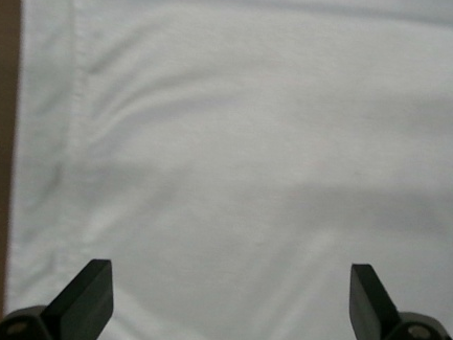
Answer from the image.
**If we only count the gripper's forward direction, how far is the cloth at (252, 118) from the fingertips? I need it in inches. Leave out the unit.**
6.9

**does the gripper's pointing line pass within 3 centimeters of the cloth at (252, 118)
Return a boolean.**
false

